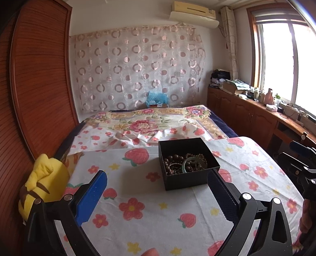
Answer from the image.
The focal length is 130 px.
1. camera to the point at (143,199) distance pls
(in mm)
241
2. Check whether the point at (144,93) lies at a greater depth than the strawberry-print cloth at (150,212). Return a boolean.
True
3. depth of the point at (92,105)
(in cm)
199.4
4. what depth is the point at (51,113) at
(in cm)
71.0
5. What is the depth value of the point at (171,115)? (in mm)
1381
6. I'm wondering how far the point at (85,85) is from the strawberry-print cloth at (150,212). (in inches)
87.4
